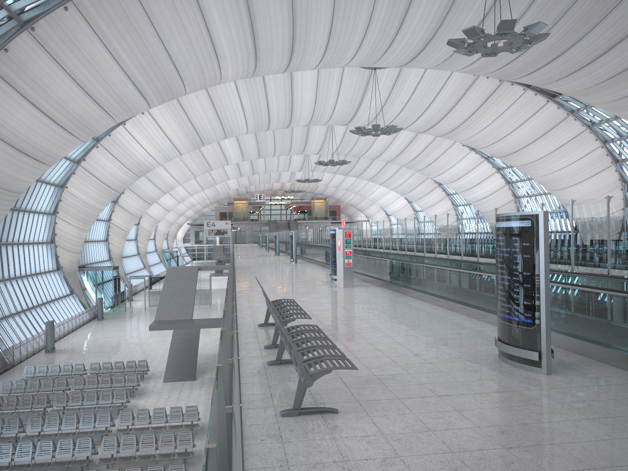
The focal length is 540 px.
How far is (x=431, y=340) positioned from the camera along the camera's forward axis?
8.34 metres

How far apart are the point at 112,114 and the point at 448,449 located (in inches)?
1104

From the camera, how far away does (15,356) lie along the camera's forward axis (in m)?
29.4

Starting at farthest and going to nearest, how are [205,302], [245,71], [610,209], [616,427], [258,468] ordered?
[205,302]
[245,71]
[610,209]
[616,427]
[258,468]

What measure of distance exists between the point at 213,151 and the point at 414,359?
56.7 metres

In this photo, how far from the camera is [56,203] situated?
4169cm

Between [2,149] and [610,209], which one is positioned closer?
[610,209]

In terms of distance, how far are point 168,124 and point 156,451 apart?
30.3 meters

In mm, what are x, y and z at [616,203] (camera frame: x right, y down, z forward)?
(4891, -511, 8806)

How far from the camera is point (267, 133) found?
60.8m

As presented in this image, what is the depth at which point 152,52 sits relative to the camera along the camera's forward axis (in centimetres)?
2523

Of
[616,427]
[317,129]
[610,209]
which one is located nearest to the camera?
[616,427]

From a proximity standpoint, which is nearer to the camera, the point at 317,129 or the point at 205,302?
the point at 205,302

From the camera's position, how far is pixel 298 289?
1654cm

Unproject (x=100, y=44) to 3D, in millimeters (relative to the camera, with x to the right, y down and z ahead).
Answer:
(-9287, -8325, 23700)

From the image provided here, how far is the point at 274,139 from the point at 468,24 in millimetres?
36183

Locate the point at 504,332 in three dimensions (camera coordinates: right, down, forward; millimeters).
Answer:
(2388, 1211, 6821)

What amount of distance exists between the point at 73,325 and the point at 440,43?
31708 millimetres

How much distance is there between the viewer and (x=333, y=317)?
10886mm

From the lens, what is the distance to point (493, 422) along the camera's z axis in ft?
15.4

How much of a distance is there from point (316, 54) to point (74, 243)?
27286mm

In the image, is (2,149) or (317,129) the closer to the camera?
(2,149)

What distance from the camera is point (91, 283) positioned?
49.3 m
